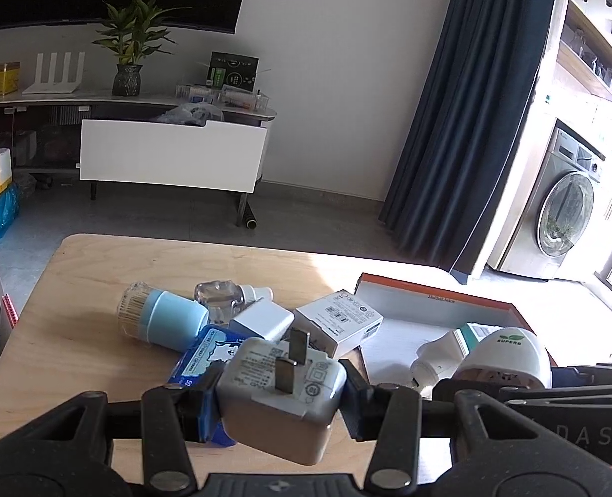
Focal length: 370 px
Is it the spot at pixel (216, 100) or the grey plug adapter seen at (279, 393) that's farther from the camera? It would be the spot at pixel (216, 100).
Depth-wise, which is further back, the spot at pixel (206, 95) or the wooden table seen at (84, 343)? The spot at pixel (206, 95), by depth.
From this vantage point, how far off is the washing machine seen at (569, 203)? The washing machine seen at (569, 203) sits about 1.60 m away.
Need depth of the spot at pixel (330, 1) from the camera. The spot at pixel (330, 1) sits about 1.32 m away.
